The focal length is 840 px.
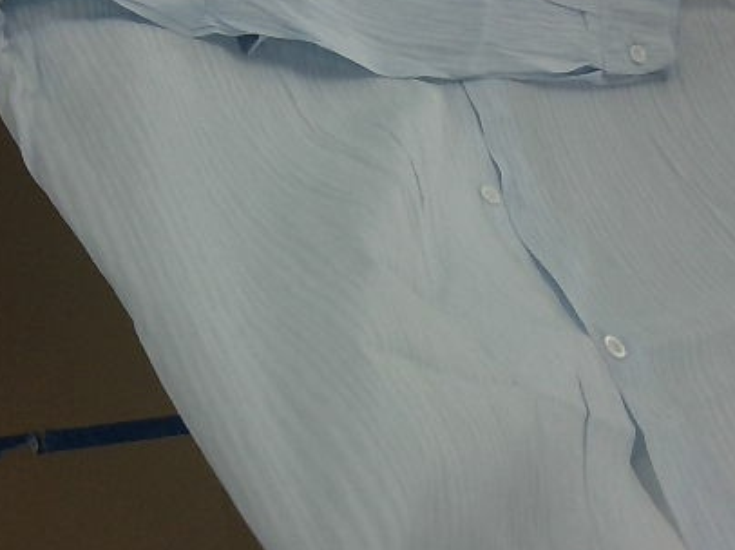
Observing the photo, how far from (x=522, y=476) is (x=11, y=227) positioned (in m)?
0.26

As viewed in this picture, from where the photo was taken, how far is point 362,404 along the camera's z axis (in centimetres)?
31.2

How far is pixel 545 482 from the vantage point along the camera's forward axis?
353 millimetres

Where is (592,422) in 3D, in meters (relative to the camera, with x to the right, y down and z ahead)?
(0.099, 0.065, 0.381)

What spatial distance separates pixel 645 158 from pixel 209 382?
0.32 meters

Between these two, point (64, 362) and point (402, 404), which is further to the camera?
point (64, 362)

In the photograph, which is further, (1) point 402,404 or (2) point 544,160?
(2) point 544,160

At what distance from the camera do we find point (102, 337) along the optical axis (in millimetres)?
407

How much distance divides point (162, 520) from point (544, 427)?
19.1 centimetres

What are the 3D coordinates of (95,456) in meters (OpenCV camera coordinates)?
(-0.132, 0.088, 0.403)

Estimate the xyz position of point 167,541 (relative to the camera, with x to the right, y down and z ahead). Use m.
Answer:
(-0.099, 0.132, 0.414)

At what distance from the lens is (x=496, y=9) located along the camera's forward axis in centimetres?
49.1

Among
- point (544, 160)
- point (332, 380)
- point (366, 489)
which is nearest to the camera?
point (366, 489)

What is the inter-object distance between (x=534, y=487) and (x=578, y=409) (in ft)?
0.17

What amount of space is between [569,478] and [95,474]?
0.22m

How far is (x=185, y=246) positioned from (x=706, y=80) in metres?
0.37

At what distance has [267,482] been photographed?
0.27 metres

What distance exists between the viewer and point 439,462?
317 millimetres

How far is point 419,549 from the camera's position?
281mm

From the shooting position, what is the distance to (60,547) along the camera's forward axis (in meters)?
0.40

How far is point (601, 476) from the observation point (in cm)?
37.1

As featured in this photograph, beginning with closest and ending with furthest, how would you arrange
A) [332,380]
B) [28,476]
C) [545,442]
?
[332,380], [545,442], [28,476]

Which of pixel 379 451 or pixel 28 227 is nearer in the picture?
pixel 379 451
